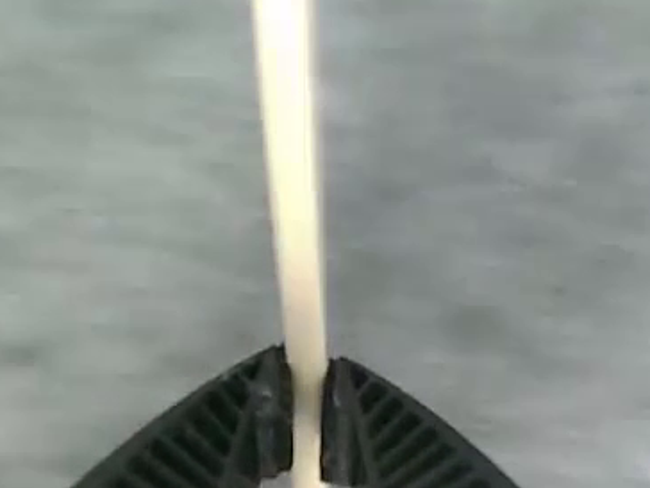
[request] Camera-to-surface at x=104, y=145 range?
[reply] Approx. 0.134m
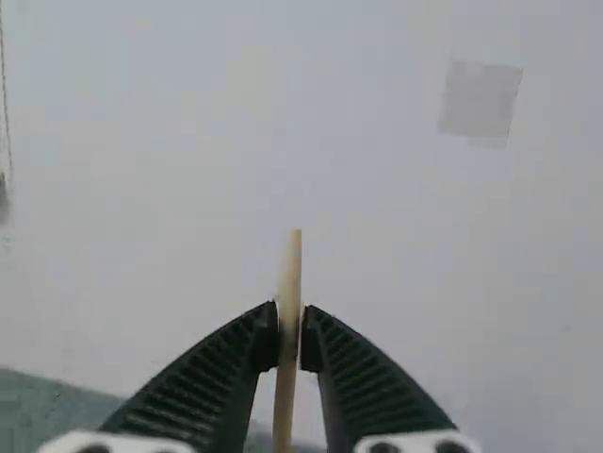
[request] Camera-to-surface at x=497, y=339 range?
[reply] Approx. 0.387m
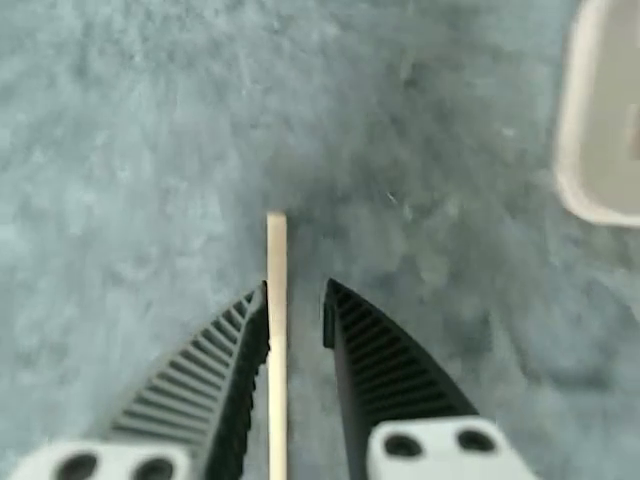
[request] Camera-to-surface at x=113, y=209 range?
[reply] Approx. 0.140m
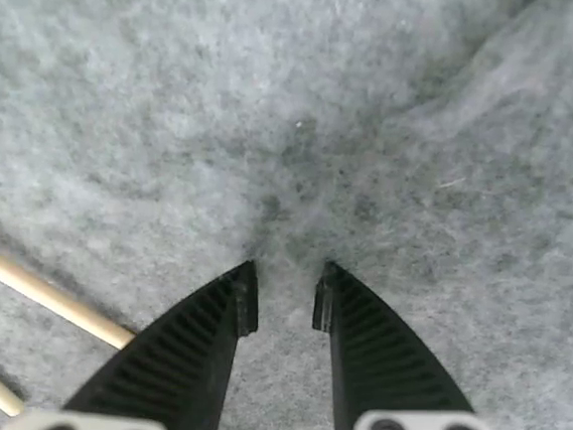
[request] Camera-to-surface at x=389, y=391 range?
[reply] Approx. 0.084m
